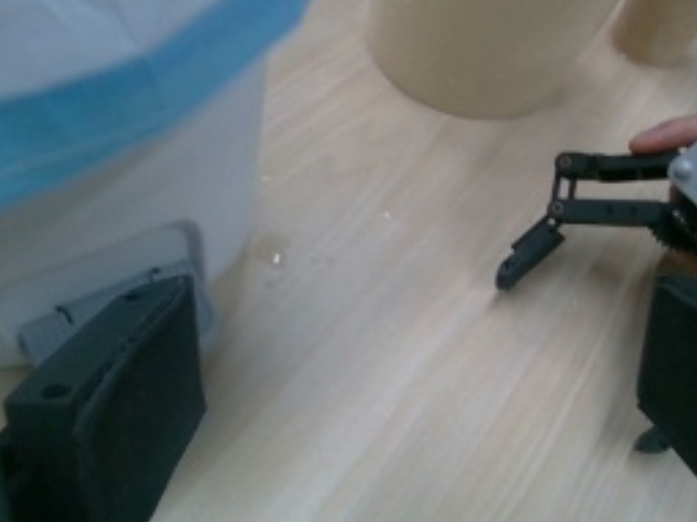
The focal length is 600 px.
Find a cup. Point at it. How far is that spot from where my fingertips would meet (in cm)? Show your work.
Where the fingertips would meet: pixel (414, 310), depth ≈ 11.4 cm
Cup: pixel (490, 12), depth ≈ 30.3 cm
Ahead = object depth - fingertip depth = 30.3 - 11.4 = 18.9 cm
Right of the fingertips ≈ 5.6 cm
Down from the fingertips ≈ -14.0 cm
Straight-line distance = √(ahead² + right² + down²) = √(18.9² + 5.6² + (-14.0)²) = 24.2 cm
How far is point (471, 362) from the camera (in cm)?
28.2
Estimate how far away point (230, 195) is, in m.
0.23
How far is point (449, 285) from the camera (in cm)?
30.2
